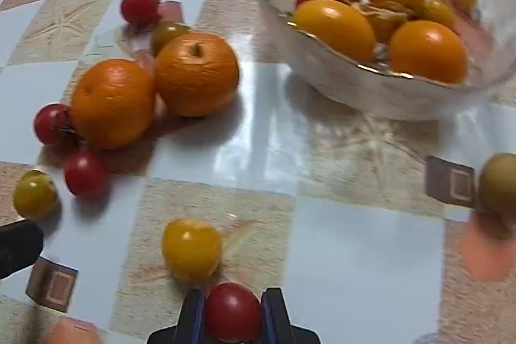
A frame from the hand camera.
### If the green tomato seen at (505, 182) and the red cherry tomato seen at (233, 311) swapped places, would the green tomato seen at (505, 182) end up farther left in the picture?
yes

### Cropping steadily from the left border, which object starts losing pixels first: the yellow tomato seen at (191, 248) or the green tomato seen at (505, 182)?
the yellow tomato

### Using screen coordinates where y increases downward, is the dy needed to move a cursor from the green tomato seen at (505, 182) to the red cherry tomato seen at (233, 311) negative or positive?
positive

